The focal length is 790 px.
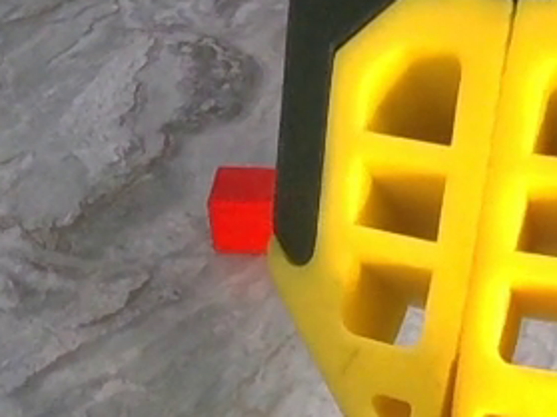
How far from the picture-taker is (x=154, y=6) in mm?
588

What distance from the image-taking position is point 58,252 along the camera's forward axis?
38.0 cm

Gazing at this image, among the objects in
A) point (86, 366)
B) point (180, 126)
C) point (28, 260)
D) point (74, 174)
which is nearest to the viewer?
point (86, 366)

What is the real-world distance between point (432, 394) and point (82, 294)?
0.939 ft

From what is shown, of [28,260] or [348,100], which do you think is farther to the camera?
[28,260]

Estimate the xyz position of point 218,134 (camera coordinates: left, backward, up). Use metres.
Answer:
(0.032, -0.453, 0.040)

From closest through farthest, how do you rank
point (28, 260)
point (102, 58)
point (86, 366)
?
point (86, 366), point (28, 260), point (102, 58)

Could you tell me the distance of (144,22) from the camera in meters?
0.568

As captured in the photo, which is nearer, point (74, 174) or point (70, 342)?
point (70, 342)

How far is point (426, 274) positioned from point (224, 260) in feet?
0.929

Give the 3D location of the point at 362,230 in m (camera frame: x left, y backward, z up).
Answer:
(-0.010, -0.092, -0.003)

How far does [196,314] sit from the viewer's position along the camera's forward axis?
34.3cm

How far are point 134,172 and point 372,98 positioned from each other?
346 millimetres

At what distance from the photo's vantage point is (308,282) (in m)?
0.095

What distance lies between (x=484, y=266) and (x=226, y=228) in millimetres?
281

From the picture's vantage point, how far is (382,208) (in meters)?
0.097

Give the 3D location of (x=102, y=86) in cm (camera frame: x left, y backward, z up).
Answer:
(10.3, -50.0, 7.1)

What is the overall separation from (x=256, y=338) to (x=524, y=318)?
24.2cm

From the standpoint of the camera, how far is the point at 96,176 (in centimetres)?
42.7

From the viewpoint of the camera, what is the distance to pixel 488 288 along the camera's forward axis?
0.283 ft

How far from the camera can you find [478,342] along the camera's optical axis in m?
0.087

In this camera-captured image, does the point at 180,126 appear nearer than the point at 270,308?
No
